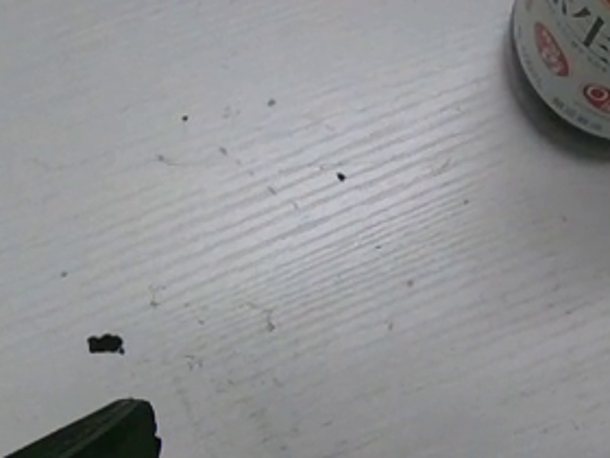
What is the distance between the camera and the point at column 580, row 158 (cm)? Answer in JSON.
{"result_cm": 25.5}
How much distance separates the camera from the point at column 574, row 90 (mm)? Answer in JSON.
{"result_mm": 212}
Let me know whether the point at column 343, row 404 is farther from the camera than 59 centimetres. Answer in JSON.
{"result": false}
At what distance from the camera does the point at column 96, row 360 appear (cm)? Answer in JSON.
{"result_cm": 26.1}
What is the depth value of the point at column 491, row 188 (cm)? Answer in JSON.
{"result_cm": 25.7}
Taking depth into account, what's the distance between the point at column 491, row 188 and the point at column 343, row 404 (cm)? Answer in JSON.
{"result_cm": 7.9}
